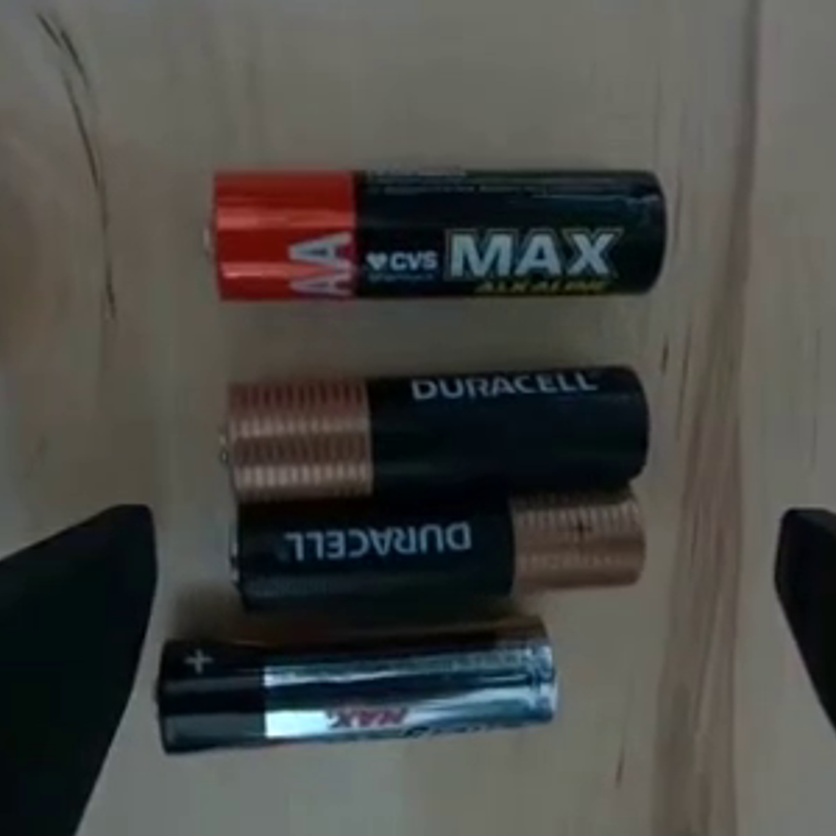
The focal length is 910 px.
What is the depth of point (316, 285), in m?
0.098
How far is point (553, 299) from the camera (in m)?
0.112
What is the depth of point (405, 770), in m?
0.128
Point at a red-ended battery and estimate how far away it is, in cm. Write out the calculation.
Pixel: (377, 232)
Edges: (213, 237), (667, 229)
Size in the image = √((667 − 213)² + (237 − 229)²) = 454 px
Physical size ≈ 4.9 cm
Distance = focal length × physical size ÷ size in the image = 910 × 4.9 ÷ 454 = 9.8 cm
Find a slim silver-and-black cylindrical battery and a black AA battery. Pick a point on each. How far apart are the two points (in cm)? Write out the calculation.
Slim silver-and-black cylindrical battery: at (413, 684), depth ≈ 11.3 cm
Black AA battery: at (519, 433), depth ≈ 10.4 cm
Offset in the image plane ≈ 3.4 cm
Depth offset = 11.3 − 10.4 = 0.9 cm
Straight-line distance = √(offset in the image plane² + depth offset²) = √(3.4² + 0.9²) = 3.5 cm
